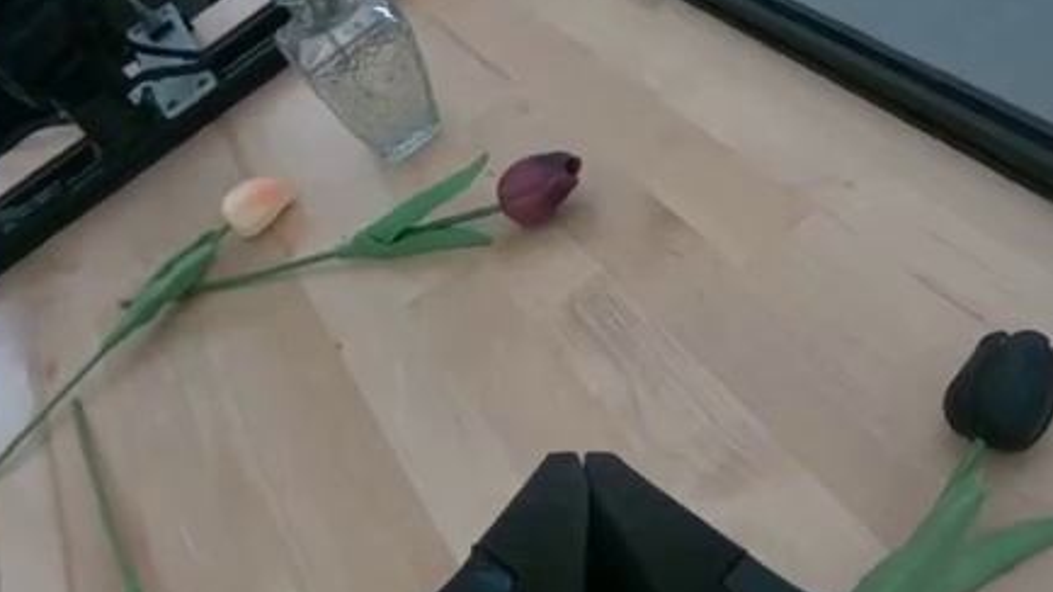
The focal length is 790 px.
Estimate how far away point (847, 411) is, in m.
0.319
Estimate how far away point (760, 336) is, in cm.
35.2
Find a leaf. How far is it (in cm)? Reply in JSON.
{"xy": [425, 200], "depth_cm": 44.5}
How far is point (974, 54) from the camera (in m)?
1.481
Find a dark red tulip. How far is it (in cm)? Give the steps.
Location: (539, 180)
Opposite edges: (510, 218), (561, 153)
Size in pixels = sqrt((561 - 510)^2 + (218 - 153)^2) = 83 px
Real size: about 4.4 cm
Depth = focal length * real size / size in pixels = 790 * 4.4 / 83 = 41.9 cm
